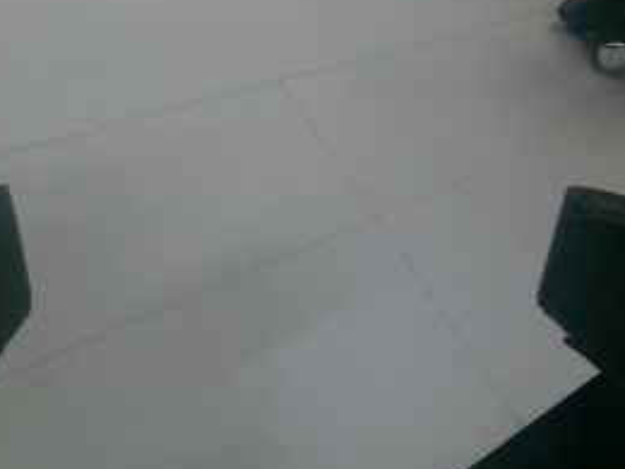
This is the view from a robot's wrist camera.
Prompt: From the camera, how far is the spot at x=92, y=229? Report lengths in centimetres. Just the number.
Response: 20.6

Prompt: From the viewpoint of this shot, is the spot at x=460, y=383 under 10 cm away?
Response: No.

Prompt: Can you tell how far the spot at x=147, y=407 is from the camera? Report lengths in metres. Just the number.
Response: 0.178

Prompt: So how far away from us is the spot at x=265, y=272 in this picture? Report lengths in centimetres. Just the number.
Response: 22.1

